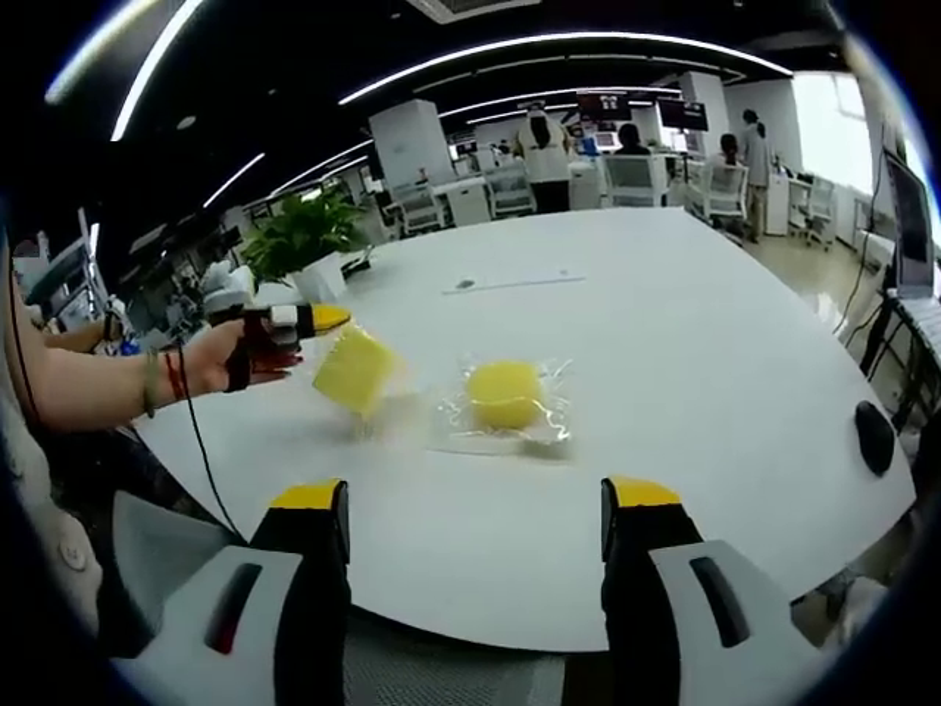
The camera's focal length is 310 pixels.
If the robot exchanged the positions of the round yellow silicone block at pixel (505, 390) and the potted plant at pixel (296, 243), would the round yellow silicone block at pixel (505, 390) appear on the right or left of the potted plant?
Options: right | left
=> left
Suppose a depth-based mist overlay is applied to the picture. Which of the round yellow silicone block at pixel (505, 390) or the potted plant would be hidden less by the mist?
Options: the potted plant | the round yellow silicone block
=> the round yellow silicone block
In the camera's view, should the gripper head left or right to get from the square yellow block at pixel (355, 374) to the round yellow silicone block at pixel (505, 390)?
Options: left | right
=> right
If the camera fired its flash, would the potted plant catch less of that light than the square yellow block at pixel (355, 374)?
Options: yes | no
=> yes
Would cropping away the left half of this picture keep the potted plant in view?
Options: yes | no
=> no
